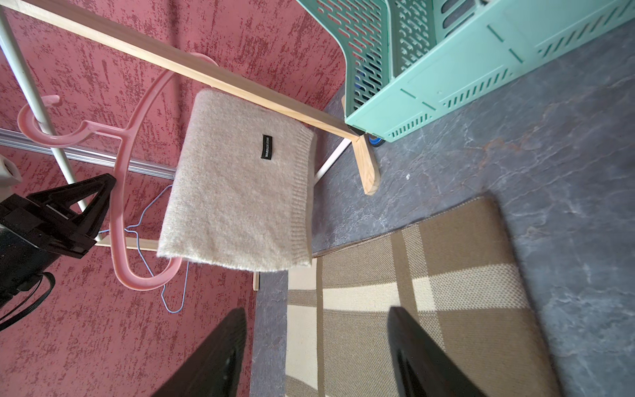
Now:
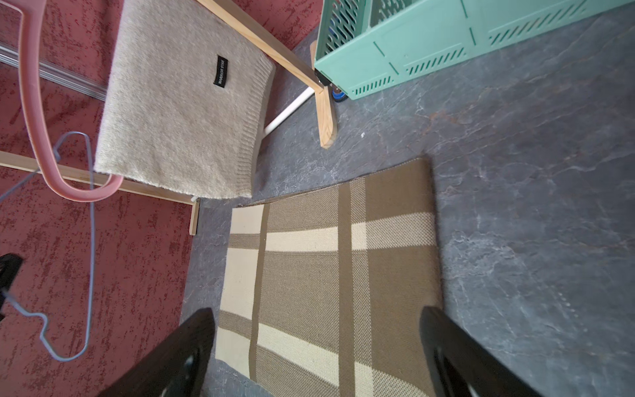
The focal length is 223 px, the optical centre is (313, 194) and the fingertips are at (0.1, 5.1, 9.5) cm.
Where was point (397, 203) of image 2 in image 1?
[464, 253]
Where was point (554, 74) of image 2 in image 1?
out of view
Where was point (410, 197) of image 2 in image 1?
[479, 245]
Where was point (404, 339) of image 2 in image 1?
out of view
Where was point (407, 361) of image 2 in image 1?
out of view
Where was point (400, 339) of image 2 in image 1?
out of view
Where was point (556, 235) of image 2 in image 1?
out of view
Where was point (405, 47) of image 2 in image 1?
[437, 85]
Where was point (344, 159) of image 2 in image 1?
[392, 205]
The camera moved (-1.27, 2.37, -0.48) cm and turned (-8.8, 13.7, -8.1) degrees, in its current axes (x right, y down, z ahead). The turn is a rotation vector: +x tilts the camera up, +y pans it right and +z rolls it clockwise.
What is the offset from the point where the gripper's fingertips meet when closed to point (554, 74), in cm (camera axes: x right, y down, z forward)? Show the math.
Match in image 1: out of view, so can't triangulate
Estimated depth ≈ 18.9 cm
Right of the camera ≈ 20.5 cm
Down from the camera ≈ -9.5 cm
Offset = (right, down, depth) − fingertips = (20.5, -9.5, 18.9) − (0.1, 5.1, 9.5) = (20.4, -14.6, 9.4) cm
If I closed now, would that point be between the fingertips? no
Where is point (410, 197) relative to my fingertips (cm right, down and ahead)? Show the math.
Match in image 1: (479, 245)
Lens distortion: small, but non-square pixels can throw off triangulation
Estimated depth ≈ 24.3 cm
Right of the camera = (x − centre x) × depth ÷ focal length = (410 − 313) × 24.3 ÷ 223 = 10.6 cm
Down from the camera = (y − centre y) × depth ÷ focal length = (197 − 194) × 24.3 ÷ 223 = 0.3 cm
Offset = (right, down, depth) − fingertips = (10.6, 0.3, 24.3) − (0.1, 5.1, 9.5) = (10.5, -4.8, 14.8) cm
If I closed now, would that point be between the fingertips? no
